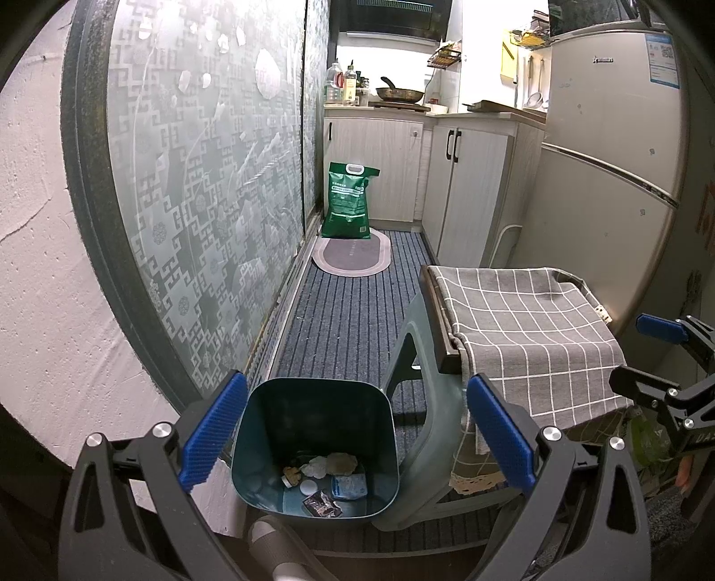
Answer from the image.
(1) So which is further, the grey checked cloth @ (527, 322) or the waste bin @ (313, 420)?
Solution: waste bin
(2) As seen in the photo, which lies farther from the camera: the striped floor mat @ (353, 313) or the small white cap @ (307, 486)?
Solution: striped floor mat
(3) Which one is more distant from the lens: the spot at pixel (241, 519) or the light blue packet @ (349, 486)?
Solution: light blue packet @ (349, 486)
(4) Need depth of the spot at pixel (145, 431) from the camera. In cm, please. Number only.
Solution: 19.6
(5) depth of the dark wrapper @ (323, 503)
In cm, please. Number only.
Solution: 44.6
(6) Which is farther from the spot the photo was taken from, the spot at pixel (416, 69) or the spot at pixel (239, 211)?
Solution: spot at pixel (416, 69)
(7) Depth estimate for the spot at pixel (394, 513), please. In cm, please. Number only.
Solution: 37.1
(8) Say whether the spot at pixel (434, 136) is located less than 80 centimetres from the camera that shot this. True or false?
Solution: False.
